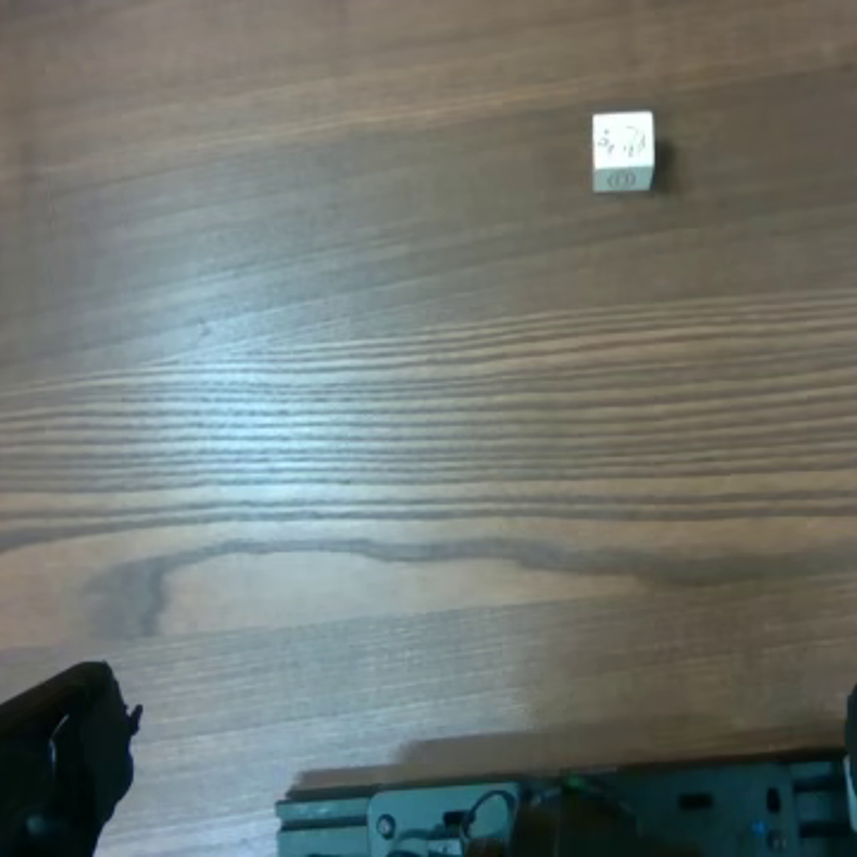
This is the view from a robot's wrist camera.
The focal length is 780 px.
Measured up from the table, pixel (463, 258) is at 0cm.
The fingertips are 31cm off the table.
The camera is 41cm above the table.
